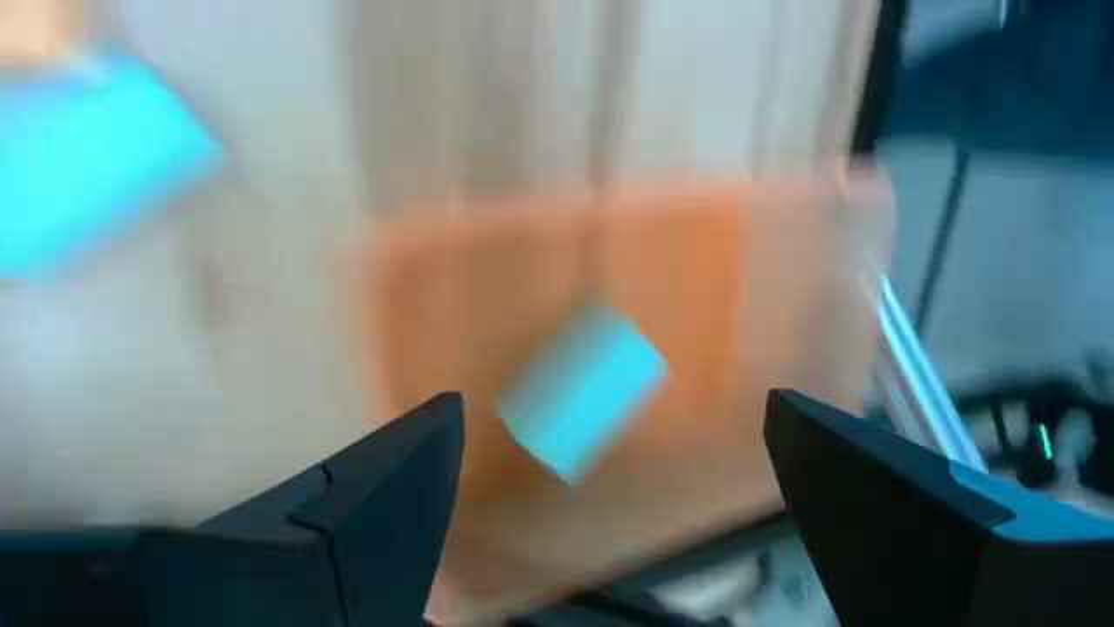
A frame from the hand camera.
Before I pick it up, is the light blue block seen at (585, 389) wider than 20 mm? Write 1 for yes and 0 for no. 1
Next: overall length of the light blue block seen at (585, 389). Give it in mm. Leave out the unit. 62
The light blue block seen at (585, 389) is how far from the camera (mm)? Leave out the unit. 214
